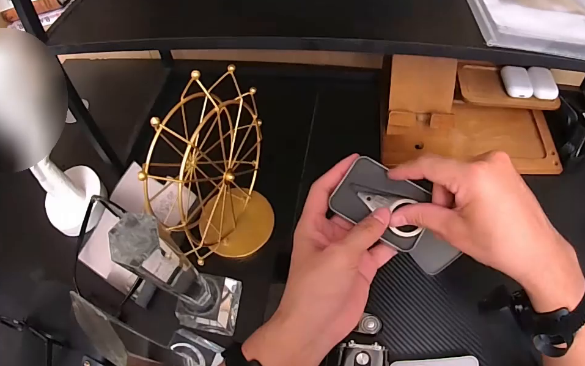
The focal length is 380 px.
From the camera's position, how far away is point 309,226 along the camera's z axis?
32.2 centimetres

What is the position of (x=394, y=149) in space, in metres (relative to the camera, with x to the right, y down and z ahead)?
(0.140, -0.045, 0.500)

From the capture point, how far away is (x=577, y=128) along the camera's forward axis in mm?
457

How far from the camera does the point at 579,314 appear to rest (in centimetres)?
21.6

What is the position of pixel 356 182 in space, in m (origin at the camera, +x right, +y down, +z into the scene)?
(0.058, 0.000, 0.337)

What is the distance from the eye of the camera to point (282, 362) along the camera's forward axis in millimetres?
274

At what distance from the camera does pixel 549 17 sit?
255mm

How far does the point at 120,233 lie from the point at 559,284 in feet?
1.056

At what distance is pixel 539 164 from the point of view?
1.505 feet

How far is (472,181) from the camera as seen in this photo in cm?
23.9

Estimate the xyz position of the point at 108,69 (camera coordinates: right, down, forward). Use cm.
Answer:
(-55.2, -30.5, 97.1)

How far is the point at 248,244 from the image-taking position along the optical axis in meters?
0.455

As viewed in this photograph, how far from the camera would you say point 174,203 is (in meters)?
0.480
